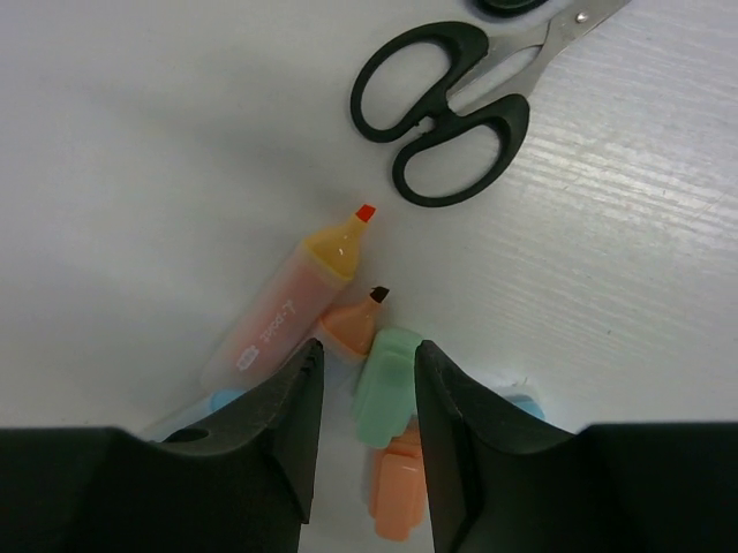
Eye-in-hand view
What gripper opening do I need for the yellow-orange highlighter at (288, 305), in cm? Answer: Maybe 2.5 centimeters.
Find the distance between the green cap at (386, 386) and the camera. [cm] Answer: The green cap at (386, 386) sits about 16.8 centimeters away.
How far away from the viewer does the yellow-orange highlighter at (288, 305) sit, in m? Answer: Depth: 0.171 meters.
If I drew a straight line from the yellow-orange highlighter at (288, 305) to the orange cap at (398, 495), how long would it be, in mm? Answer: approx 87 millimeters
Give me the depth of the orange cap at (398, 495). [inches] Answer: It's 7.0 inches away.
